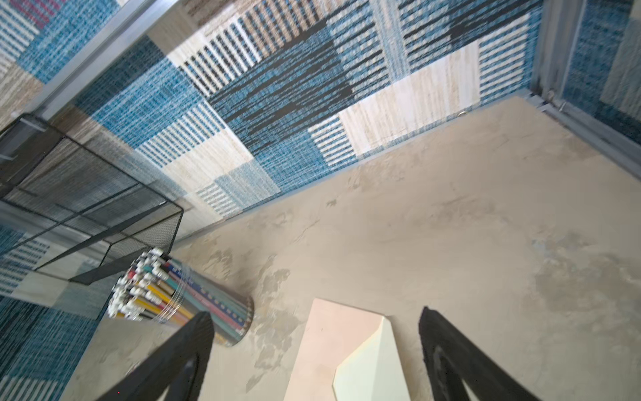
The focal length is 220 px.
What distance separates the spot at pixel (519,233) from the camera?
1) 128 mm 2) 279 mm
2
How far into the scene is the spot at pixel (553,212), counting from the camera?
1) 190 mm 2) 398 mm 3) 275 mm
3
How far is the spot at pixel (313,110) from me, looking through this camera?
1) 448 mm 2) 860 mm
1
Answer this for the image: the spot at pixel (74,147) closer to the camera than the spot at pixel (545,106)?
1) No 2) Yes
1
